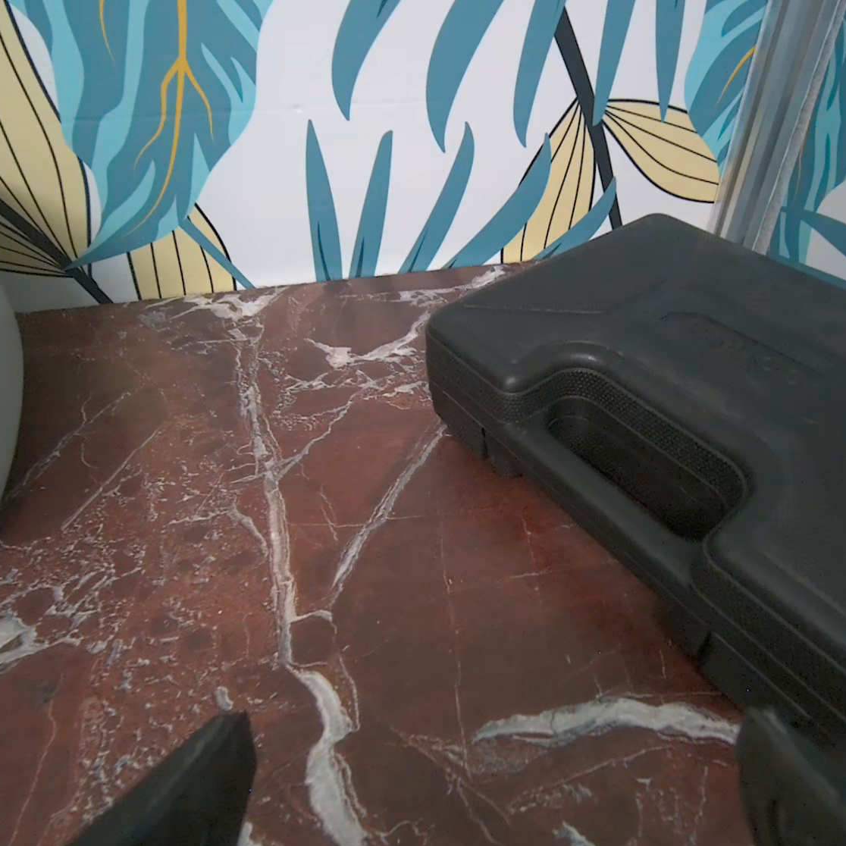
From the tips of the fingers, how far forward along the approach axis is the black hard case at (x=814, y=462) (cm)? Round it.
Approximately 10 centimetres.

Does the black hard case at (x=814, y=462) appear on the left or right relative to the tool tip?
Right.

